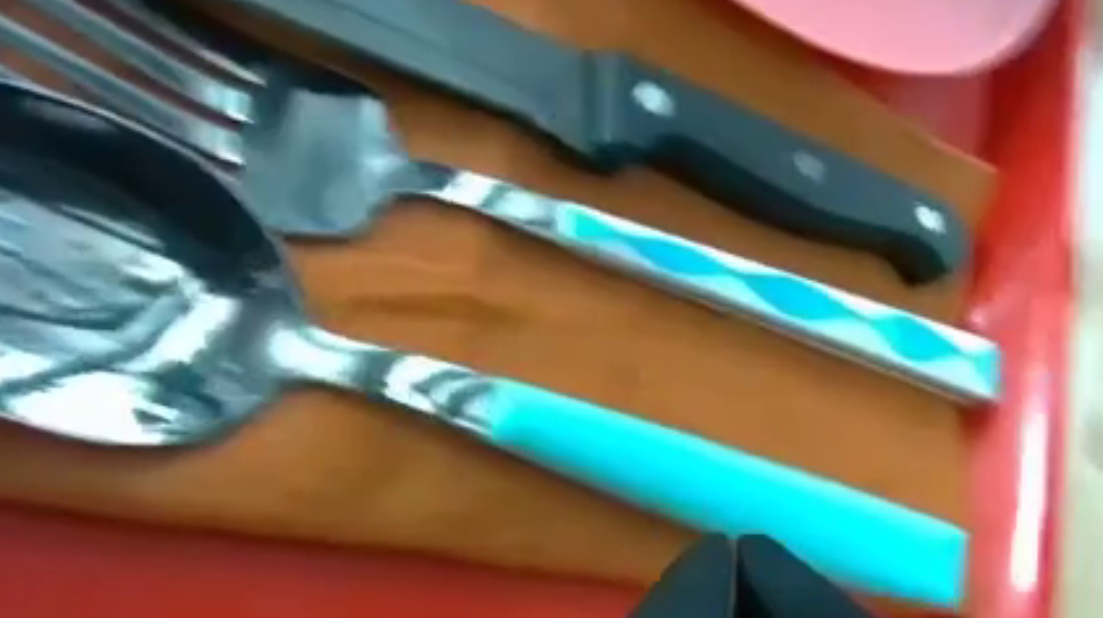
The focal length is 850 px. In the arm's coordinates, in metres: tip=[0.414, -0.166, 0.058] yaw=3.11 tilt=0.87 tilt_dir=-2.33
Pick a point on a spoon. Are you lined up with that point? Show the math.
Spoon: at (58, 320)
Spot straight below the gripper: (555, 599)
Gap right in the picture: about -0.076 m
Gap up in the picture: about 0.030 m
Picture right, in the arm's axes = (cos(yaw), sin(yaw)) = (cos(3.11), sin(3.11)) = (-1.000, 0.032)
Picture up, in the arm's axes = (-sin(yaw), cos(yaw)) = (-0.032, -1.000)
Move = gap right * picture right + gap up * picture up = -0.076 * (-1.000, 0.032) + 0.030 * (-0.032, -1.000) = (0.075, -0.032) m
Goal = tip + move = (0.414, -0.166) + (0.075, -0.032) = (0.489, -0.198) m
Distance to move = sqrt(0.075^2 + (-0.032)^2) = 0.082 m
Lined up (within 0.02 m)? 0.082 >= 0.02, so no
